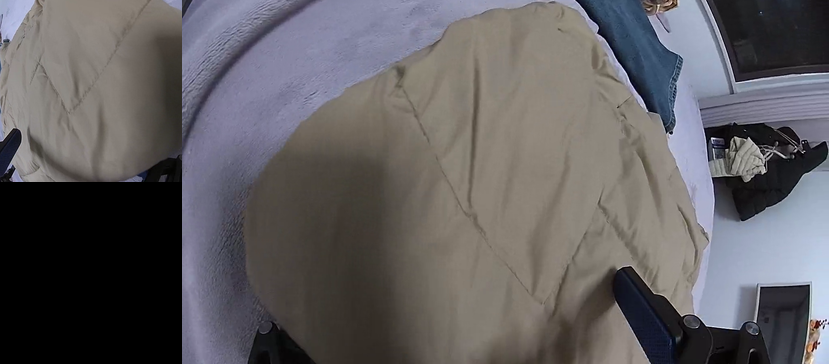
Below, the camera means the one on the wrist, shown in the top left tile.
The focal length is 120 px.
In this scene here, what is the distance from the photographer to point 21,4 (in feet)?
1.172

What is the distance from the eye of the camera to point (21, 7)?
0.346 meters

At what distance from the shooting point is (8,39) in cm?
44.5

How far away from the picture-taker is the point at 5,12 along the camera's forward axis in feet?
2.132

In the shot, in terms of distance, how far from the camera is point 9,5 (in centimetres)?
56.1
